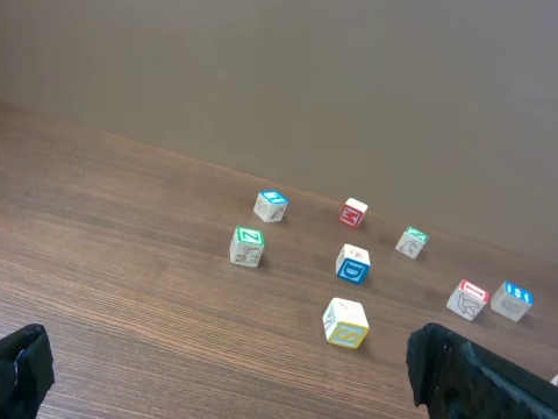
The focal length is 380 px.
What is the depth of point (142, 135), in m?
0.629
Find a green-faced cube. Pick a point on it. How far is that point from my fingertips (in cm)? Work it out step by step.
Where the fingertips would meet: at (234, 344), depth ≈ 9.5 cm
Green-faced cube: at (248, 242), depth ≈ 39.8 cm
Ahead = object depth - fingertip depth = 39.8 - 9.5 = 30.3 cm
Right of the fingertips ≈ 1.2 cm
Down from the fingertips ≈ 0.0 cm
Total distance = √(ahead² + right² + down²) = √(30.3² + 1.2² + 0.0²) = 30.3 cm
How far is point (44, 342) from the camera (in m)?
0.093
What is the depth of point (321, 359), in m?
0.325
